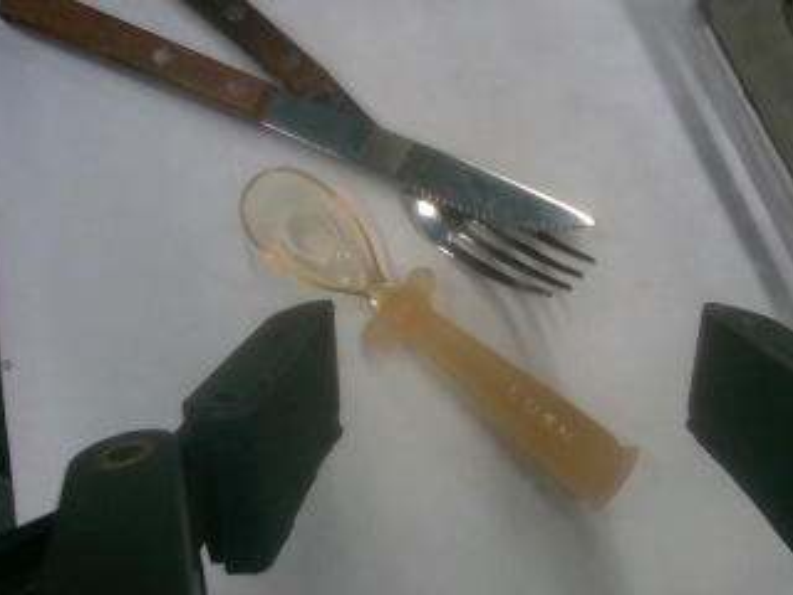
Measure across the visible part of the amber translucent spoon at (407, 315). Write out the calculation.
True size: about 13.9 cm
Opposite edges: (249, 183), (615, 487)
Apparent size = sqrt((615 - 249)^2 + (487 - 183)^2) = 476 px
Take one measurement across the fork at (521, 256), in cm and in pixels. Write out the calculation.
True size: about 5.4 cm
Opposite edges: (413, 221), (580, 276)
Apparent size = sqrt((580 - 413)^2 + (276 - 221)^2) = 176 px
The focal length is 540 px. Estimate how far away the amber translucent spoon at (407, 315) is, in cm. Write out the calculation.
Distance from the camera = focal length * true size / apparent size = 540 * 13.9 / 476 = 15.8 cm
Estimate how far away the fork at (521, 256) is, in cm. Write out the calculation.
Distance from the camera = focal length * true size / apparent size = 540 * 5.4 / 176 = 16.6 cm
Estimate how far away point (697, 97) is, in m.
0.181
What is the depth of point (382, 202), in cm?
16.9
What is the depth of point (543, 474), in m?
0.150
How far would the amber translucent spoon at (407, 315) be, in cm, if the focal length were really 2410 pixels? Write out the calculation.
Distance from the camera = focal length * true size / apparent size = 2410 * 13.9 / 476 = 70.4 cm
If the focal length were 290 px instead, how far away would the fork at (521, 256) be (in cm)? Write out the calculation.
Distance from the camera = focal length * true size / apparent size = 290 * 5.4 / 176 = 8.9 cm
